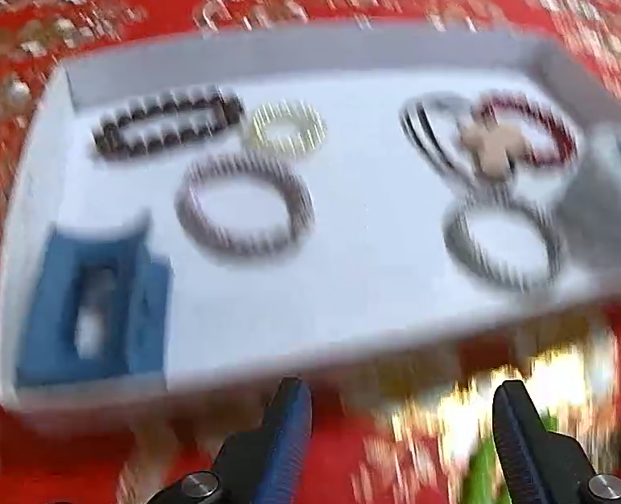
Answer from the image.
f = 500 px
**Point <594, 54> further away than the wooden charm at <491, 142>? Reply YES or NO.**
YES

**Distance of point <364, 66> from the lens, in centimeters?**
30.8 centimeters

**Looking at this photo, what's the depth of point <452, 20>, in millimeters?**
386 millimeters

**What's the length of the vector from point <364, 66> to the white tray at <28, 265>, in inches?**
9.2 inches

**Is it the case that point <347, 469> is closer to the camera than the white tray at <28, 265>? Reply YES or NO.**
YES

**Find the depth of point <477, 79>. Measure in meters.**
0.317 meters

